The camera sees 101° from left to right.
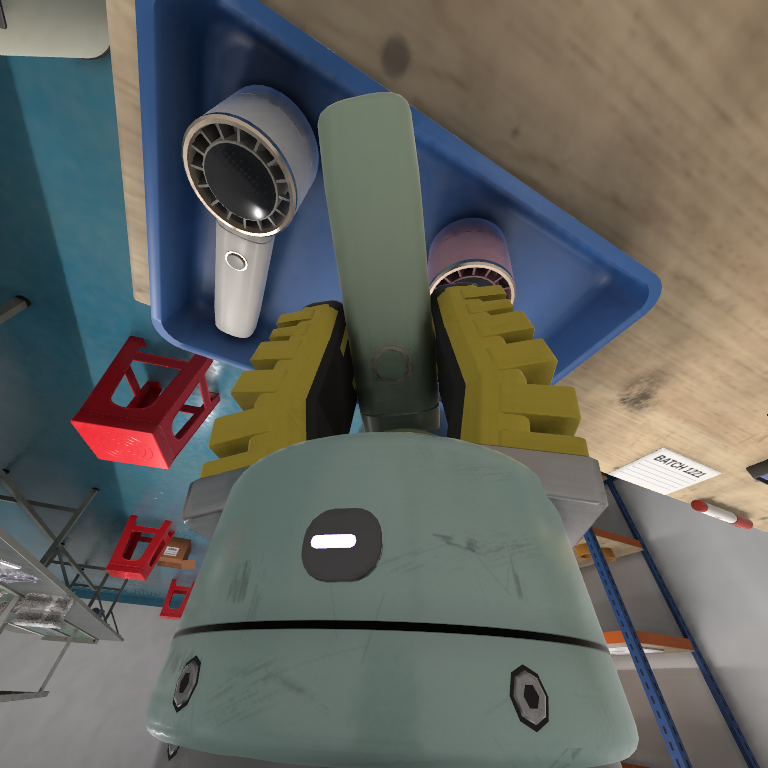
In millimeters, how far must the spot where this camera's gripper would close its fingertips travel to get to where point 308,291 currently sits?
159

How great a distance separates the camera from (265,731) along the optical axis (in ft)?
0.09

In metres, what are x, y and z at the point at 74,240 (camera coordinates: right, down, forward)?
(-1.128, -0.523, 1.136)

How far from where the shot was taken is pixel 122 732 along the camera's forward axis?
4.95 m

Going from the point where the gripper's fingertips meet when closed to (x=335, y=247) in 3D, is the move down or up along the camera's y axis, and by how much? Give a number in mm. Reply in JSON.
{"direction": "up", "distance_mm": 30}

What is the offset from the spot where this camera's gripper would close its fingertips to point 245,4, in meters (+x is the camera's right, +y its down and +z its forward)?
(-0.057, -0.134, 0.005)

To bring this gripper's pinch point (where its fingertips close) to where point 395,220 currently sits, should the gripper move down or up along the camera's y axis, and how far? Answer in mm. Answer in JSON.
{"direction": "up", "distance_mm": 35}

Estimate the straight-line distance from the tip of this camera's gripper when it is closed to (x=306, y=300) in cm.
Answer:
16.3

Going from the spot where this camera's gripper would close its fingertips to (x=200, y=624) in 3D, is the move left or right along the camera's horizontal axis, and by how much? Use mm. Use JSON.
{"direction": "left", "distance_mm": 25}

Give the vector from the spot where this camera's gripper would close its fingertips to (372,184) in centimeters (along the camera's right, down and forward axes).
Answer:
(-0.7, -4.4, -2.6)

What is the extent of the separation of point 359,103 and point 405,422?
97 millimetres

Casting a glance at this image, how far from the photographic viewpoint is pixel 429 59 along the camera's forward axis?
158 millimetres

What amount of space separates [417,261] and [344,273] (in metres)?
0.02

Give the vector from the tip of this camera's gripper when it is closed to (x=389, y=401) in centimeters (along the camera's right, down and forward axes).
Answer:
(-0.1, 2.1, -0.8)

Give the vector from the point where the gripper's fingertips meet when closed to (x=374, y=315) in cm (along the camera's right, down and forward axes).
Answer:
(-0.6, -0.8, -1.5)

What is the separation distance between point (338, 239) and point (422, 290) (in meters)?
0.03

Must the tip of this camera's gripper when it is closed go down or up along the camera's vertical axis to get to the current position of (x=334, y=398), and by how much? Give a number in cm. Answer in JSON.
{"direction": "down", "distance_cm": 1.9}

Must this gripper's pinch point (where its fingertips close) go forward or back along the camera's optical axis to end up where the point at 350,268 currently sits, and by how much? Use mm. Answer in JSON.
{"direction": "back", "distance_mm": 17}

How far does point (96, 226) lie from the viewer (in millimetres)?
1098

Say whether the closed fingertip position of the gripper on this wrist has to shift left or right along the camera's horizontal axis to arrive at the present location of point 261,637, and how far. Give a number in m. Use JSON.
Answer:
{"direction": "left", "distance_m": 0.016}
